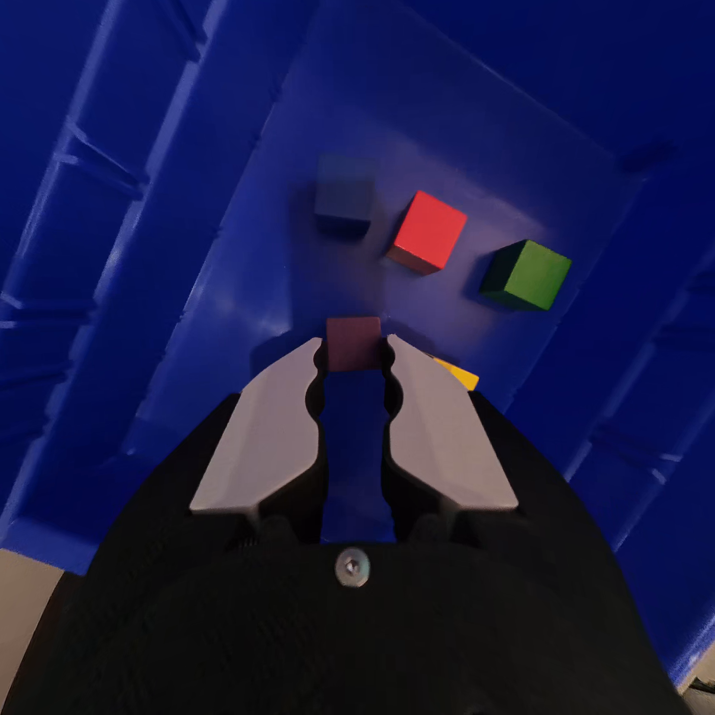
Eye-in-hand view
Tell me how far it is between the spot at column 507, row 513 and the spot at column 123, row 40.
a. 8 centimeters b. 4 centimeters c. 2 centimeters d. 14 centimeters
d

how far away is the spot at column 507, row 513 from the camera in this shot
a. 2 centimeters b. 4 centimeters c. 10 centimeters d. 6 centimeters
d

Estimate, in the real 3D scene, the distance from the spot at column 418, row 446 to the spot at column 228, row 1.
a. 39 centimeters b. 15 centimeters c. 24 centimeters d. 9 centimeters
b

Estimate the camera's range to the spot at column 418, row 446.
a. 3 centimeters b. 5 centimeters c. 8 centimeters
c

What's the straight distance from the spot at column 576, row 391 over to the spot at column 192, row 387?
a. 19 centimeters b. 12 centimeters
a

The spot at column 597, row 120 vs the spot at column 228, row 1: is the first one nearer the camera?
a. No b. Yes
a

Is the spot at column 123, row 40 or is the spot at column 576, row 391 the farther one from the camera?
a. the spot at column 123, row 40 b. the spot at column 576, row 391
b

